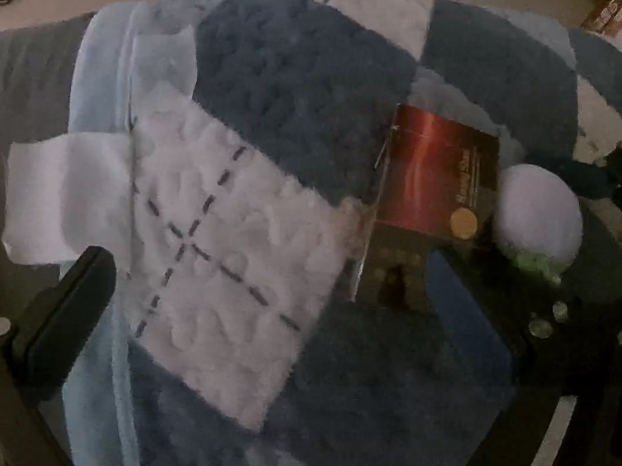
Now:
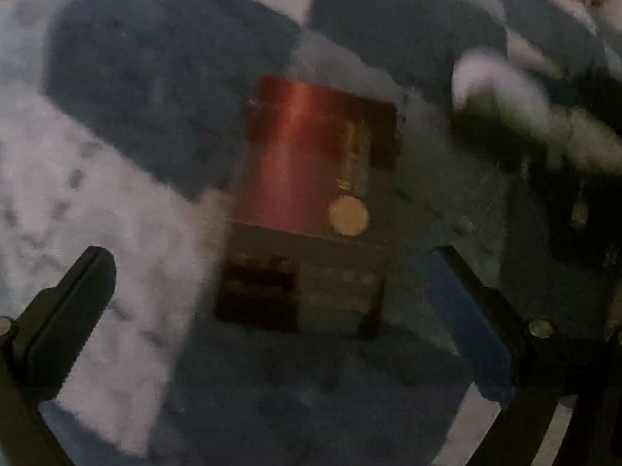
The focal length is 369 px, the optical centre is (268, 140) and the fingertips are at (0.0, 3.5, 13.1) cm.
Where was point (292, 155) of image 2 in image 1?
[422, 171]
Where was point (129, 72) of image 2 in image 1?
[273, 88]
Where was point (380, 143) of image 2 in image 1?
[487, 167]
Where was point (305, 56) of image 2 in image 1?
[421, 88]
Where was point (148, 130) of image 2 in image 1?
[294, 142]
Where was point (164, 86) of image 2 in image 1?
[307, 104]
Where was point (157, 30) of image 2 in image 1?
[296, 52]
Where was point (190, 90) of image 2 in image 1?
[330, 110]
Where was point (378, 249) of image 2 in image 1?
[485, 252]
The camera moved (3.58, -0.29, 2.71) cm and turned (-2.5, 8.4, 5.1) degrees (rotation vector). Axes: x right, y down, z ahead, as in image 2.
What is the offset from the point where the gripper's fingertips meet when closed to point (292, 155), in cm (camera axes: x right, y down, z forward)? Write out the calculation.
Match in image 1: (422, 171)
Lens distortion: too large to triangulate
Depth: about 12.5 cm
Right of the camera = (x - centre x) * depth / focal length = (292 - 268) * 12.5 / 369 = 0.8 cm
Down from the camera = (y - centre y) * depth / focal length = (155 - 140) * 12.5 / 369 = 0.5 cm
Offset = (right, down, depth) - fingertips = (0.8, 0.5, 12.5) - (0.0, 3.5, 13.1) = (0.8, -3.0, -0.6) cm
If I closed now, would that point be between the fingertips? no
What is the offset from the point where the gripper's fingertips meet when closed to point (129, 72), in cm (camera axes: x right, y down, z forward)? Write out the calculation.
Match in image 1: (273, 88)
Lens distortion: too large to triangulate
Depth: about 15.5 cm
Right of the camera: about -6.2 cm
Down from the camera: about -3.0 cm
Offset = (right, down, depth) - fingertips = (-6.2, -3.0, 15.5) - (0.0, 3.5, 13.1) = (-6.2, -6.5, 2.4) cm
If I closed now, would that point be between the fingertips? no
